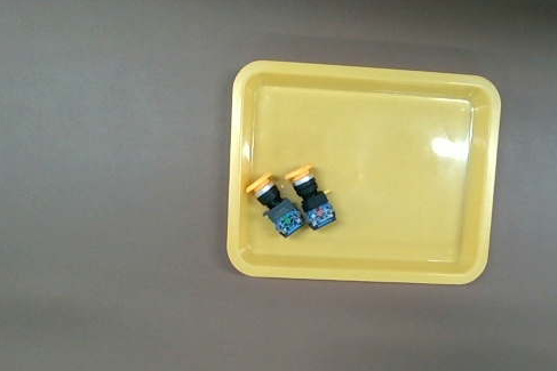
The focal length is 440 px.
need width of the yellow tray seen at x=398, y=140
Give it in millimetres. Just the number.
339
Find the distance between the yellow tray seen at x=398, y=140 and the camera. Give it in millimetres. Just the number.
580
